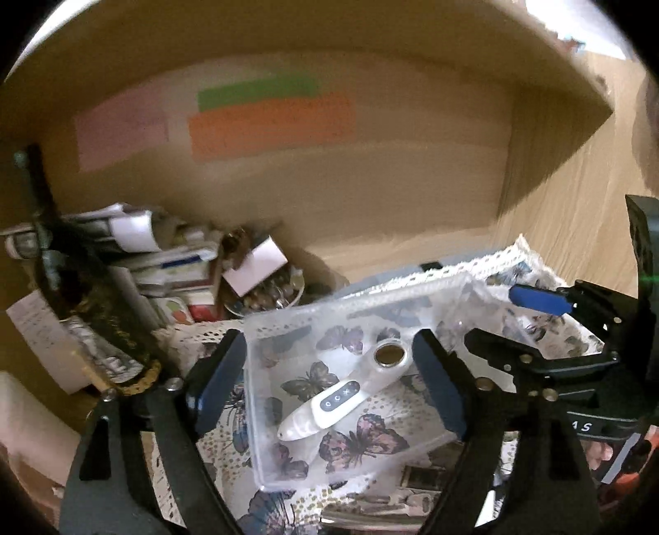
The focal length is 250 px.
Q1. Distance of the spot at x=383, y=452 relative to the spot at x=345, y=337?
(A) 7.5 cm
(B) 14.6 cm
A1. B

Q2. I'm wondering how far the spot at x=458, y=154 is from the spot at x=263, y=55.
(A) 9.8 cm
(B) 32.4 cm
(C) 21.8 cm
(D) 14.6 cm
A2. B

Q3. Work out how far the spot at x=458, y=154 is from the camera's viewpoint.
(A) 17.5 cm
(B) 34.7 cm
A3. B

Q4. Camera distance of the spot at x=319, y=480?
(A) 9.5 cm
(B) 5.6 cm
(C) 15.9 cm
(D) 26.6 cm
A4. C

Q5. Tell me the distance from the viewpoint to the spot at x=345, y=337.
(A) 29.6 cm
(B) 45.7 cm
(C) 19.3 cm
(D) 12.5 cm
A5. A

